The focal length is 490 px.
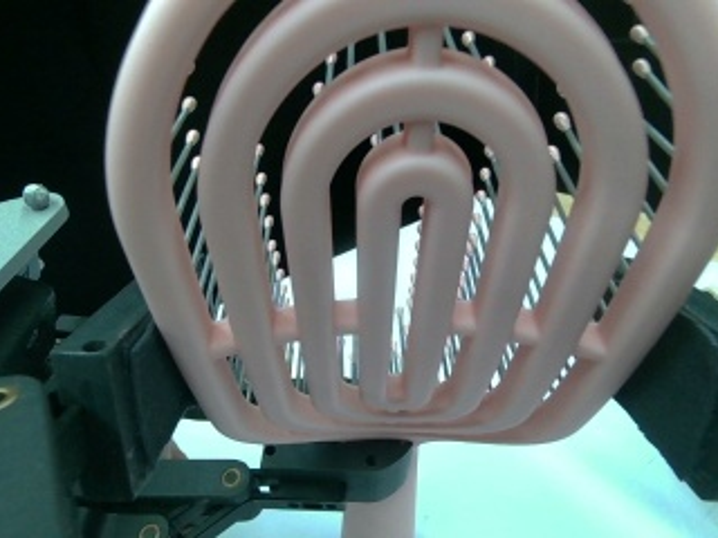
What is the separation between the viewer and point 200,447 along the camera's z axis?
0.297m

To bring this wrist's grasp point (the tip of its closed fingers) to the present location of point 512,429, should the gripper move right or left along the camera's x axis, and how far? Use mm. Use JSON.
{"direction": "right", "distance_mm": 23}

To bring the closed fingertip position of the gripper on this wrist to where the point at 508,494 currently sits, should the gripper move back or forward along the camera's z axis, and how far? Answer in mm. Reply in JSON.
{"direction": "forward", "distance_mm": 126}

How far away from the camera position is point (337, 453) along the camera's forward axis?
12.6 cm

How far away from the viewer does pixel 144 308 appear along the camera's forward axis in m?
0.076

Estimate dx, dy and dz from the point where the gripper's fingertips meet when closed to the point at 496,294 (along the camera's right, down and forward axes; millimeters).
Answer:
(11, -3, -41)

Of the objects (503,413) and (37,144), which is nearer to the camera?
(503,413)

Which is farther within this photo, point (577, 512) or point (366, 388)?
point (577, 512)

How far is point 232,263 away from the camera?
0.219 feet

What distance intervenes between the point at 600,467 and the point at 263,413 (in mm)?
213

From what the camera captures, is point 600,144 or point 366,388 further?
point 366,388

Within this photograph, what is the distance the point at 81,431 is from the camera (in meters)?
0.065

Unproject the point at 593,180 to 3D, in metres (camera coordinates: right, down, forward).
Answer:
(0.029, -0.011, 0.061)

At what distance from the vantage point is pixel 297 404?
0.097 meters

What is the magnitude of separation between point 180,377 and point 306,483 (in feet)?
0.188

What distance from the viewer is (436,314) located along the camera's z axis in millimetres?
70

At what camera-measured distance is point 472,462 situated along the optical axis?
0.258 metres

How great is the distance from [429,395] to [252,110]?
0.201ft

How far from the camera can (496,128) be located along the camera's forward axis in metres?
0.057

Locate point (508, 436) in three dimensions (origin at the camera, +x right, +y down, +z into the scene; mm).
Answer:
(31, 35, 101)

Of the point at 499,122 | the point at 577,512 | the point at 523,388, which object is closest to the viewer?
the point at 499,122

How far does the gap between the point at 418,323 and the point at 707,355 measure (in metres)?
0.039

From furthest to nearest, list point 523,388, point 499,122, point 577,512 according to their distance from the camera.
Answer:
1. point 577,512
2. point 523,388
3. point 499,122

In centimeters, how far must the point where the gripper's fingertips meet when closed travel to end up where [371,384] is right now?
2.7

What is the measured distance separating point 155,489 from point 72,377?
0.072 meters

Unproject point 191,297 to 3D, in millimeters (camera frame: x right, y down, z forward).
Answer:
(-27, 5, 79)

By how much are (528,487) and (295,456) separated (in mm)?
163
